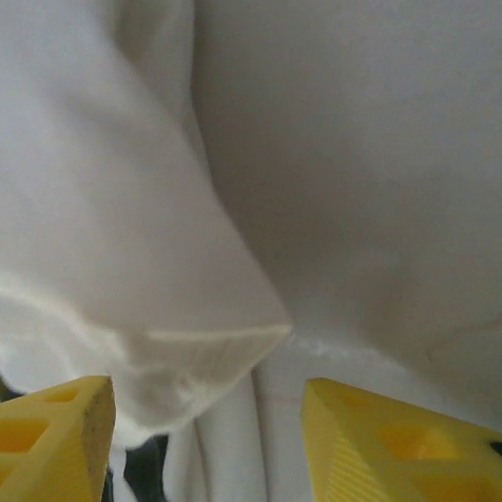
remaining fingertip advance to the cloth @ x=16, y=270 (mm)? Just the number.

18

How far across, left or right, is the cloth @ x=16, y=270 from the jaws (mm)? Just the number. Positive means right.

-47

